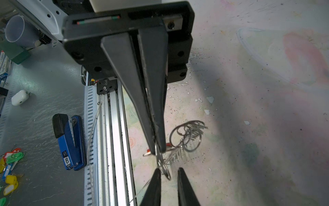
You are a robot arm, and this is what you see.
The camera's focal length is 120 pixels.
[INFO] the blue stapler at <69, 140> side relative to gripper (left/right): left
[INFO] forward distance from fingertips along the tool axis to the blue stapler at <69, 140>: 18cm
